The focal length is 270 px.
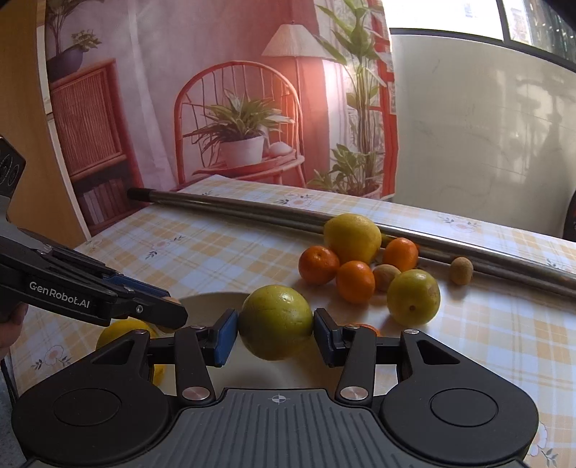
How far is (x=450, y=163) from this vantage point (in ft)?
3.388

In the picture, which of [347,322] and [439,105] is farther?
[439,105]

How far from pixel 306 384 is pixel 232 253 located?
0.204 metres

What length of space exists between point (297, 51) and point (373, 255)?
0.770 metres

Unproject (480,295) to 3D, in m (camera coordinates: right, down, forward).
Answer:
(0.201, 0.043, 0.207)

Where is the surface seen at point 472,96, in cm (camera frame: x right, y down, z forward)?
(87.7, -69.7, 80.7)

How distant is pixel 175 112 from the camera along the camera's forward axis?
2.069 ft

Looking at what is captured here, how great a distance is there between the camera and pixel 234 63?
0.628 meters

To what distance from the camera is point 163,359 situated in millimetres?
84

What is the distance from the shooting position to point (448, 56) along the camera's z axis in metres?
0.766

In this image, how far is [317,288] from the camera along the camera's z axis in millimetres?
258

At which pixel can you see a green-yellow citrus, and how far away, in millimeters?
(275, 322), 123 millimeters

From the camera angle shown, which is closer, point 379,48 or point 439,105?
point 379,48

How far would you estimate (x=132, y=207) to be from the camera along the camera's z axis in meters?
0.684

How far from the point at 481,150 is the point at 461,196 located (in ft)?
0.852

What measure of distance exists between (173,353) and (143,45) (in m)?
0.780

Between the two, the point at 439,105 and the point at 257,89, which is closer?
the point at 257,89

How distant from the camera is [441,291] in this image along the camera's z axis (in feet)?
0.738
